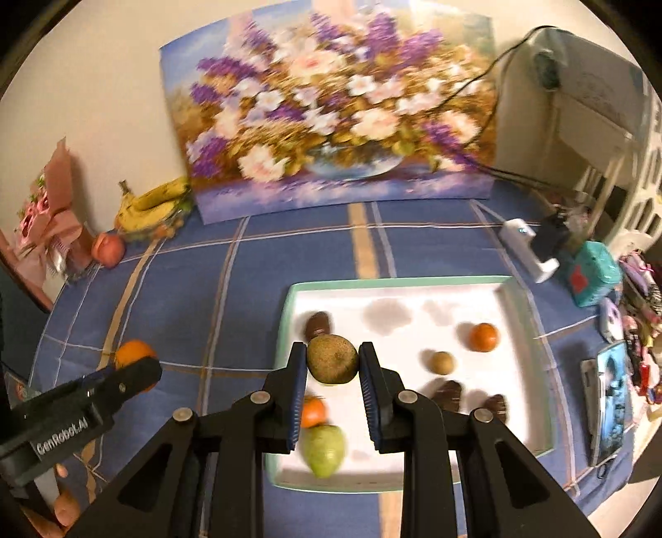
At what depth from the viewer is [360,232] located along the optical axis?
1.257 ft

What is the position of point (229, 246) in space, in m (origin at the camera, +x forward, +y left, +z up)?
(0.403, 0.171, 0.065)

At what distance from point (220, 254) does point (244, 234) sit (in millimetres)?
58

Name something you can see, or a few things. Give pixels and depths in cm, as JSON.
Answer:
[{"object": "brownish-green round fruit", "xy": [332, 359], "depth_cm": 10.7}, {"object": "charger", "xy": [533, 248], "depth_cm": 29.4}, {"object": "small brown fruit", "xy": [442, 361], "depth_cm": 23.2}, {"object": "green pear", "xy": [324, 449], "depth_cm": 18.3}]

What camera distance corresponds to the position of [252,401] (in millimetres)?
73

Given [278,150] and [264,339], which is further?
[278,150]

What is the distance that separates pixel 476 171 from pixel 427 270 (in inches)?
9.76

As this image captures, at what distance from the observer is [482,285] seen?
0.289 m

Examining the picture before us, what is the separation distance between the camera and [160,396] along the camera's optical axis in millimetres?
253

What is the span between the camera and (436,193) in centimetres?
42.1

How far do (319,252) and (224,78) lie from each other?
33.7 cm

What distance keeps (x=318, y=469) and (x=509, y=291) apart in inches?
12.01

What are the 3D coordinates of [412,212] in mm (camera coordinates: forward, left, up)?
(409, -141, 123)

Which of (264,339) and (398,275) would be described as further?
(398,275)

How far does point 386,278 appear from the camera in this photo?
0.967 feet

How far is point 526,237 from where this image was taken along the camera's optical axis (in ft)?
1.035

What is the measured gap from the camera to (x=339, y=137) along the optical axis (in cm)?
36.3

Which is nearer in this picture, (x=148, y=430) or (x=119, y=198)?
(x=148, y=430)
